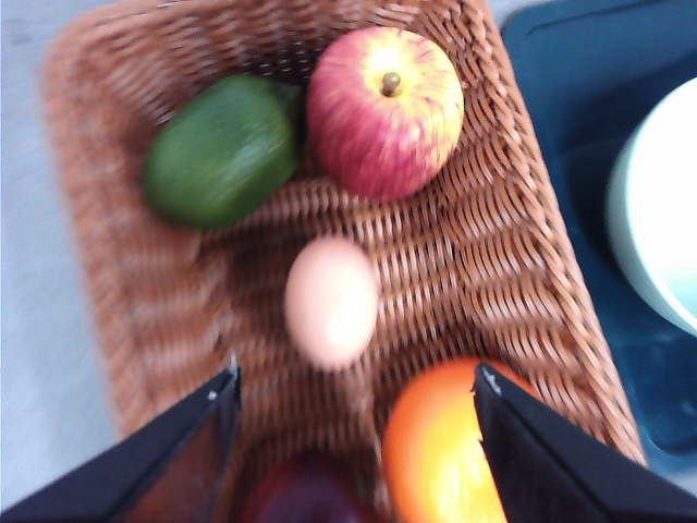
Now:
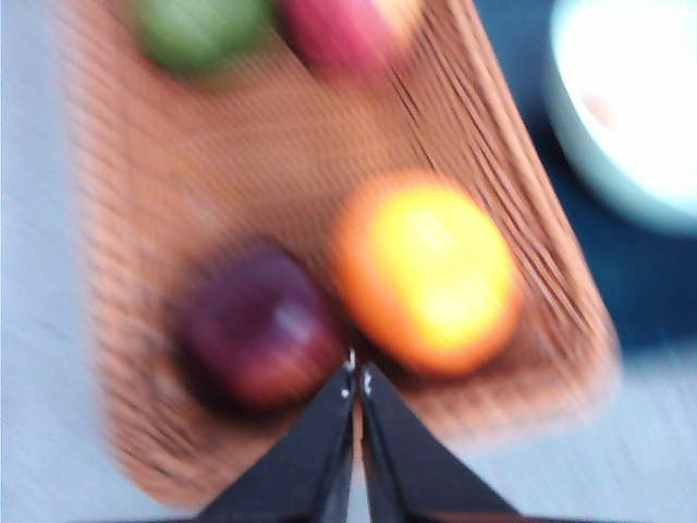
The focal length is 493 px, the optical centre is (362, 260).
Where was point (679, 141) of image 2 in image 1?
out of view
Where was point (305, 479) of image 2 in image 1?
on the gripper
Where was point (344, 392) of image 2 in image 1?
on the gripper
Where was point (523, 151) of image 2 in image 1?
[581, 326]
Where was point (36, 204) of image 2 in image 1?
[61, 365]
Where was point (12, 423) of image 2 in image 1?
out of view
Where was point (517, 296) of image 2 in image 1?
hidden
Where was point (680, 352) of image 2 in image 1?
out of view
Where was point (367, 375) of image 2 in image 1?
on the gripper
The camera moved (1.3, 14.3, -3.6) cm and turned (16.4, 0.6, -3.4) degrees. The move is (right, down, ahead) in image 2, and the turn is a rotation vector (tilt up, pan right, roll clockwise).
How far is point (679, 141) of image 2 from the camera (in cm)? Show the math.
Same point in image 1: out of view, so can't triangulate
Depth by eye ≈ 31.1 cm
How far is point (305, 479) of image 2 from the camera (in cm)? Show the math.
Same point in image 1: it moves with the camera, so can't triangulate
Depth by eye ≈ 7.7 cm
